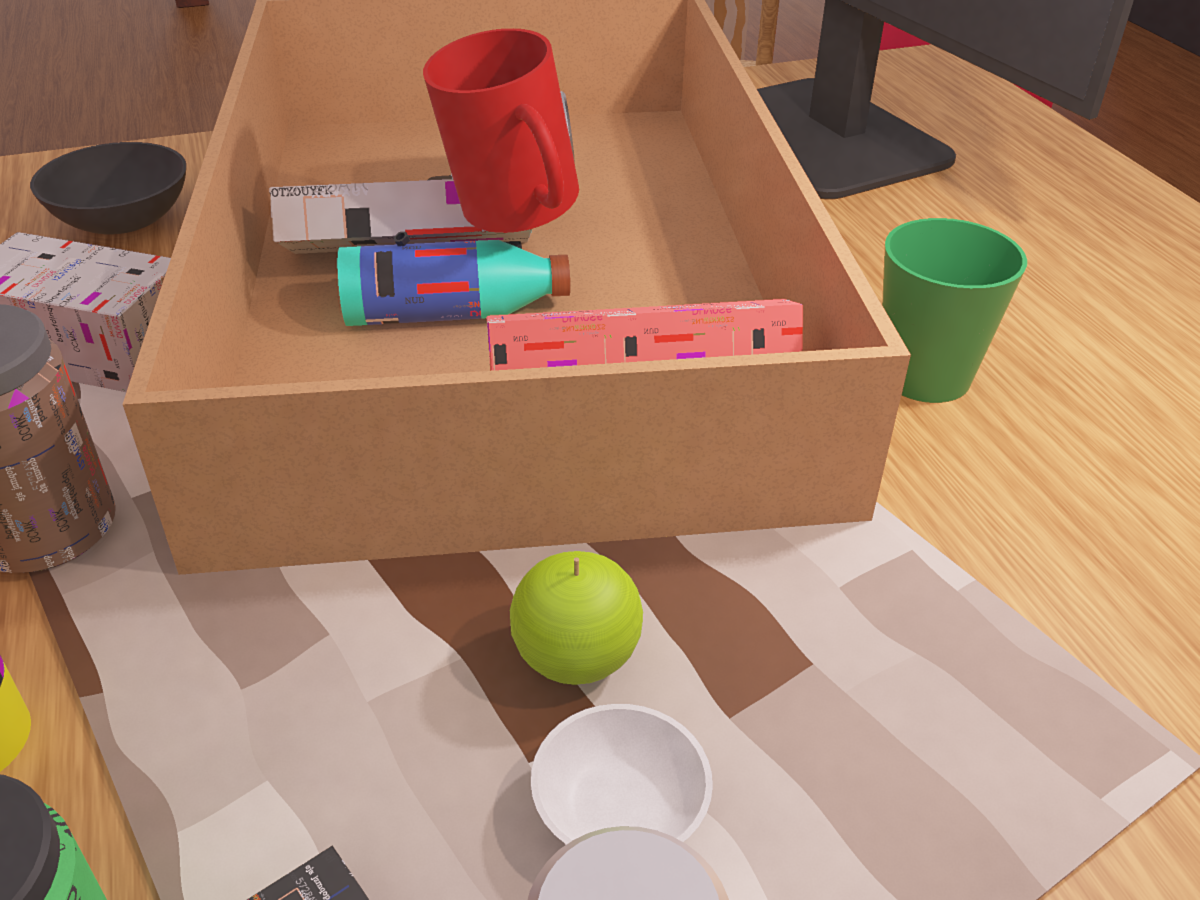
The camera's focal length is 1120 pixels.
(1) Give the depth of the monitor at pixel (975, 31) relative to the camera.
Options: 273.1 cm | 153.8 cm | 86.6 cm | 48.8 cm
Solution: 86.6 cm
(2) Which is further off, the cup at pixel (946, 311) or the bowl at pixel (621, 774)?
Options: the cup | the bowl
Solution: the cup
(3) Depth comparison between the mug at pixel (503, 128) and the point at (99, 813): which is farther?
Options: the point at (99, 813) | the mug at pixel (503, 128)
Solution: the mug at pixel (503, 128)
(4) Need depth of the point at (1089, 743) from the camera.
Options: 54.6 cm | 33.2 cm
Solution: 54.6 cm
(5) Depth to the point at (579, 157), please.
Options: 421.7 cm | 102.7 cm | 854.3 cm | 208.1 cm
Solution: 102.7 cm
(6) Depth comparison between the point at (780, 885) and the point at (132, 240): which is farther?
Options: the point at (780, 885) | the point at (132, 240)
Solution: the point at (132, 240)
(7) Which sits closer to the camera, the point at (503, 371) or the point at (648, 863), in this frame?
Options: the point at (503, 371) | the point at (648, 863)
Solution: the point at (648, 863)
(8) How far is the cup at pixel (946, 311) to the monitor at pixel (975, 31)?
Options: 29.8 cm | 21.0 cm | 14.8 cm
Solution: 29.8 cm
